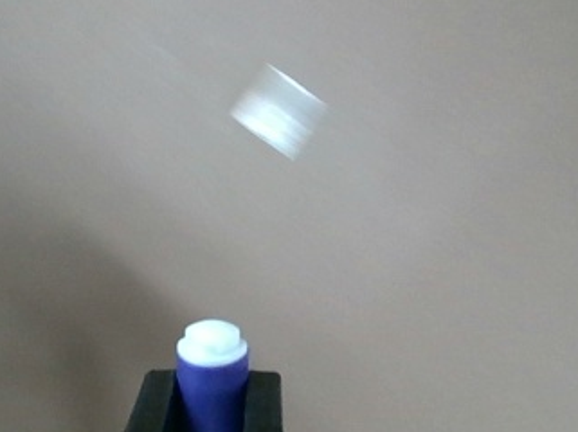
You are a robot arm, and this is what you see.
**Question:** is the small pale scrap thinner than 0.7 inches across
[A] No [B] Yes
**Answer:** [A] No

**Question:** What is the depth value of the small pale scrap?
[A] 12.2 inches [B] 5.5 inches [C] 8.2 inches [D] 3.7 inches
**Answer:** [A] 12.2 inches

